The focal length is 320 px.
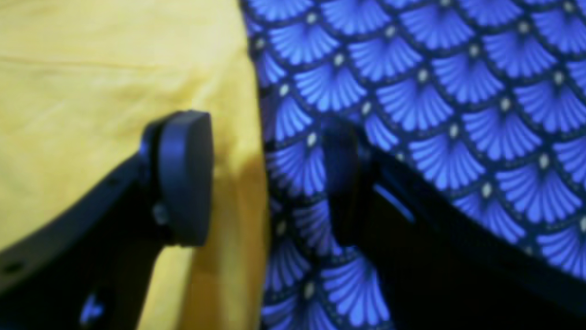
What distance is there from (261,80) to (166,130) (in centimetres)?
8.2

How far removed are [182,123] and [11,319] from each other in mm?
54

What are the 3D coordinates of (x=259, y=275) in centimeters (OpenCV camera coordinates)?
(-1.4, 4.6, 13.2)

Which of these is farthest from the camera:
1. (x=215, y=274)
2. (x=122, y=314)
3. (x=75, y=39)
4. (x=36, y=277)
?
(x=75, y=39)

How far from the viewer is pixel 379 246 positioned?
3.49 inches

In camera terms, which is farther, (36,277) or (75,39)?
(75,39)

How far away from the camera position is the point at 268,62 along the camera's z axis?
6.17 inches

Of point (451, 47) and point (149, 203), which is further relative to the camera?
point (451, 47)

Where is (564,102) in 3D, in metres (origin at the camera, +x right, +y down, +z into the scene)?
(0.123, -0.028, 0.153)

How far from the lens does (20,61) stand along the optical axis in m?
0.152

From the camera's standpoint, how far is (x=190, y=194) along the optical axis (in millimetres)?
83

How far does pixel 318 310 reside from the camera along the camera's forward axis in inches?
5.15

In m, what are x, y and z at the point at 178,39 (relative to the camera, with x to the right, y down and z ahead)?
(-0.060, -0.065, 0.158)

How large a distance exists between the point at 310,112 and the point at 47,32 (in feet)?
0.483

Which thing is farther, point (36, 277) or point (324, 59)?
point (324, 59)

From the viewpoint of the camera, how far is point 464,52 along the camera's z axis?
6.28 inches

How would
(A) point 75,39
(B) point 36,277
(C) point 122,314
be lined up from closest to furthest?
(B) point 36,277 → (C) point 122,314 → (A) point 75,39

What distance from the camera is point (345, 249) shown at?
0.447 ft

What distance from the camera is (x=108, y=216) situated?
0.220 ft

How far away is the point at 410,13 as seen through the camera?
0.537ft

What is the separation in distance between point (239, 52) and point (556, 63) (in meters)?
0.150

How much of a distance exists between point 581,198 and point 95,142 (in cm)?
21.8

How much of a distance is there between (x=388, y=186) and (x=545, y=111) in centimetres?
11.8
